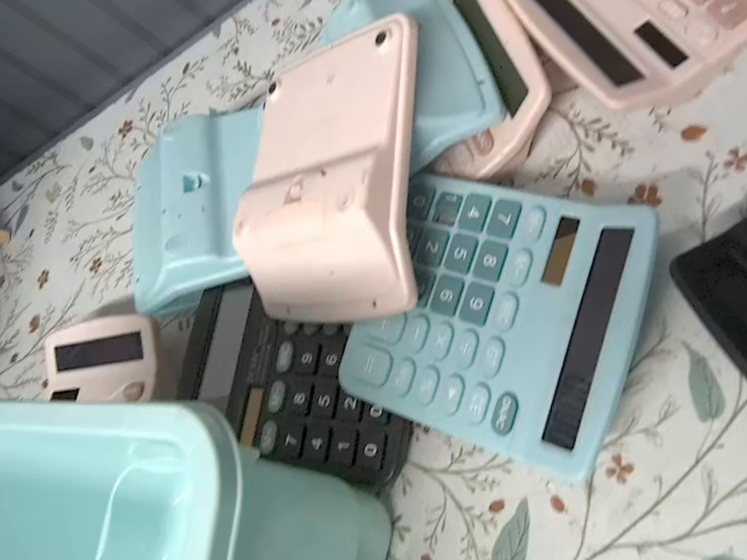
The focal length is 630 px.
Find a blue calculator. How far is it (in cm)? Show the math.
Position in the image: (501, 364)
Edge pixels: (458, 436), (550, 198)
Size in pixels = sqrt((550 - 458)^2 + (436 - 198)^2) = 255 px
Actual size ≈ 11.9 cm
Depth = focal length * actual size / size in pixels = 630 * 11.9 / 255 = 29.4 cm
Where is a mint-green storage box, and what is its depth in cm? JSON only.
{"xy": [60, 511], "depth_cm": 34.9}
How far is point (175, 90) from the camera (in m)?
0.56
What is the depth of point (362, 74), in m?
0.33
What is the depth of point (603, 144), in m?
0.34
